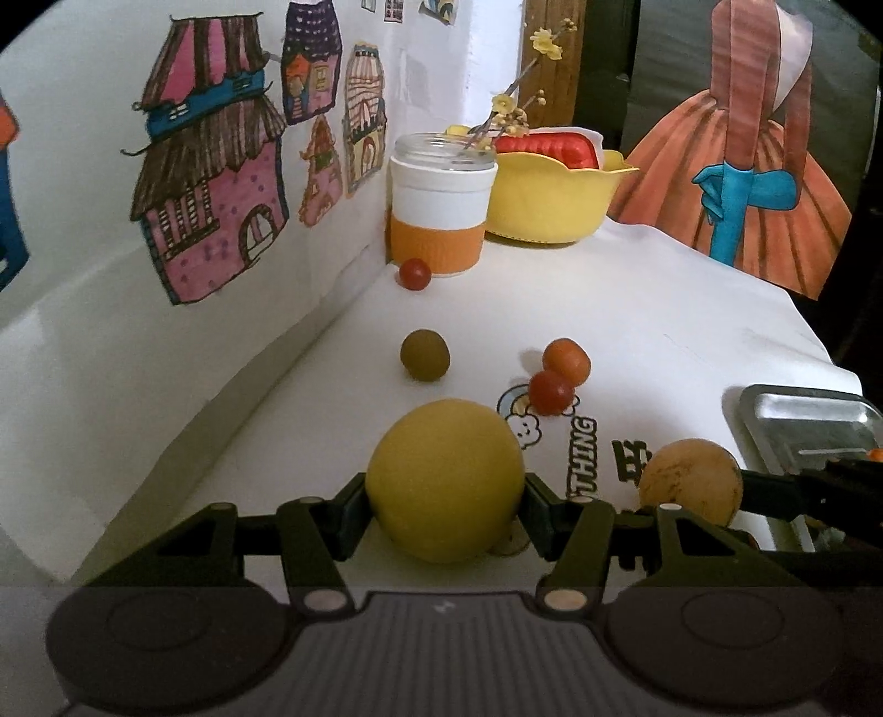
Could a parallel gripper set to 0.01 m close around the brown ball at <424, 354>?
no

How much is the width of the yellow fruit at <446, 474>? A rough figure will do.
0.05 m

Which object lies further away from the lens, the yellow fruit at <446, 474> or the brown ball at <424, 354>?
the brown ball

